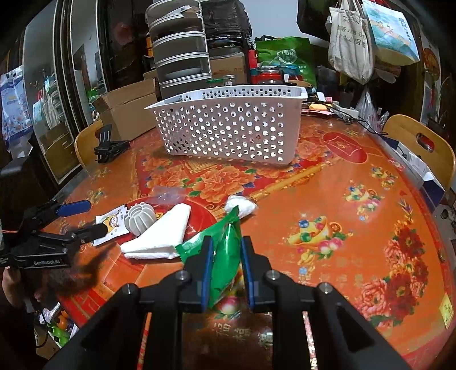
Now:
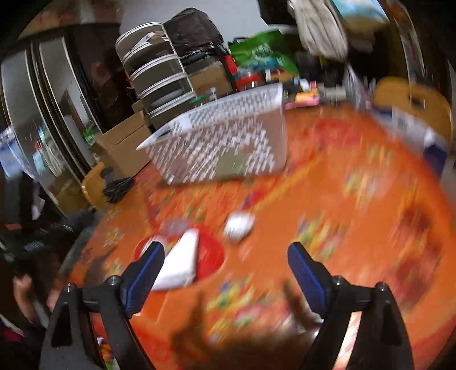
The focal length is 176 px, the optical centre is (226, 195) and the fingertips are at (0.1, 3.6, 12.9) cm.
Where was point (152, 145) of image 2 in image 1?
[161, 109]
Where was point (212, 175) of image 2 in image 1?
[215, 154]
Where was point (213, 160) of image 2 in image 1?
[219, 139]
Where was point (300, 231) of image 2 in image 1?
[299, 228]
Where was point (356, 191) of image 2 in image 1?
[357, 204]
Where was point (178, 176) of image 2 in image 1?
[179, 147]
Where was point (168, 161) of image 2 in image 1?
[172, 130]
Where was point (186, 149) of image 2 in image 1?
[194, 122]
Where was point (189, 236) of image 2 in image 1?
[180, 209]
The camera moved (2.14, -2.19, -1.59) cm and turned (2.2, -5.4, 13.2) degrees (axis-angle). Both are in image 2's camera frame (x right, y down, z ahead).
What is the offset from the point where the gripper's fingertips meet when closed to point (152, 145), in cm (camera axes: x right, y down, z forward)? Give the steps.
Same point in image 1: (161, 109)
Lens distortion: too large to triangulate
Estimated depth: about 31.1 cm
Right of the camera: about -14.2 cm
Down from the camera: about -9.7 cm
From the fingertips = (right, down, depth) - fingertips = (-14.2, -9.7, 31.1) - (0.1, 3.6, 12.9) = (-14.3, -13.3, 18.2) cm
Between the fingers? no
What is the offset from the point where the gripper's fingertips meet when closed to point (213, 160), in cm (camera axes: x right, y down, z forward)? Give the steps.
Same point in image 1: (219, 139)
Lens distortion: too large to triangulate
Estimated depth: about 30.3 cm
Right of the camera: about -2.2 cm
Down from the camera: about -6.2 cm
From the fingertips = (right, down, depth) - fingertips = (-2.2, -6.2, 30.3) - (0.1, 3.6, 12.9) = (-2.3, -9.8, 17.4) cm
Between the fingers? no
